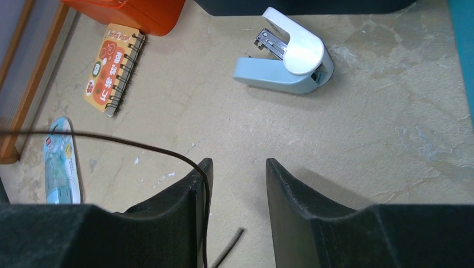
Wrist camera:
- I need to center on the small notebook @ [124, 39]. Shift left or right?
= left
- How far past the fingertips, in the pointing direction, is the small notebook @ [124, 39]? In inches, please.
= 7.3
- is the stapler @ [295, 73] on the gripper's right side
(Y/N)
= Y.
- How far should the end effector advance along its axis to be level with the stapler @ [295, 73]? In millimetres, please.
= 43
